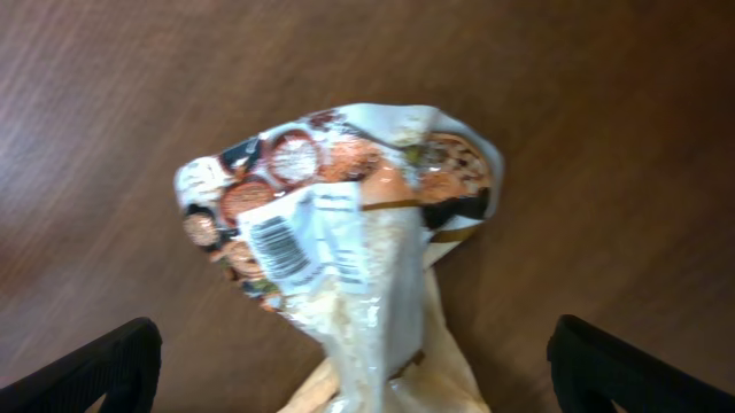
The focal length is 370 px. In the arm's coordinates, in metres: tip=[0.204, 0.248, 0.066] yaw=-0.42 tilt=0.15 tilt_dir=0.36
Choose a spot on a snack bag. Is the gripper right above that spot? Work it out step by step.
Snack bag: at (319, 207)
Spot straight below the gripper: (354, 263)
Gap right in the image ≈ -0.011 m
Gap up in the image ≈ 0.019 m
Image right, in the arm's axes = (cos(yaw), sin(yaw)) = (cos(-0.42), sin(-0.42)) = (0.913, -0.408)
Image up, in the arm's axes = (-sin(yaw), cos(yaw)) = (0.408, 0.913)
Move = gap right * image right + gap up * image up = -0.011 * (0.913, -0.408) + 0.019 * (0.408, 0.913) = (-0.002, 0.022) m
Target = tip + move = (0.204, 0.248) + (-0.002, 0.022) = (0.202, 0.270) m
Distance to move = sqrt((-0.002)^2 + 0.022^2) = 0.022 m
Lined up (within 0.02 m)? 0.022 >= 0.02, so no
